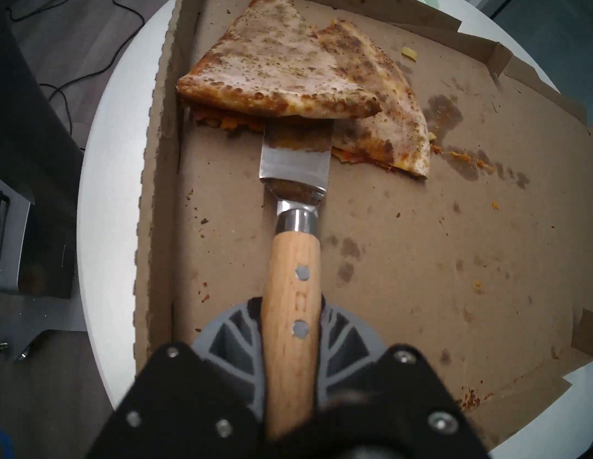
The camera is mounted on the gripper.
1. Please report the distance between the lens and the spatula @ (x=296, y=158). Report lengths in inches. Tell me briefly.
The spatula @ (x=296, y=158) has a depth from the camera of 6.3 inches.
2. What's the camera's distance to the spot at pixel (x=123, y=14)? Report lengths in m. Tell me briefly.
The camera sees the spot at pixel (x=123, y=14) at a depth of 1.076 metres.
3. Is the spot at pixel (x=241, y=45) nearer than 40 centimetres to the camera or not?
yes
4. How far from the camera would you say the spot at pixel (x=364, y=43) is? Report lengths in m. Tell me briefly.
From where the picture was taken, the spot at pixel (x=364, y=43) is about 0.236 metres away.
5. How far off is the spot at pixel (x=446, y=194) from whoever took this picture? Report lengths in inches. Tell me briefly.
The range from the camera to the spot at pixel (x=446, y=194) is 9.3 inches.
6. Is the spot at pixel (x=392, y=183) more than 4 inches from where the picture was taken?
yes
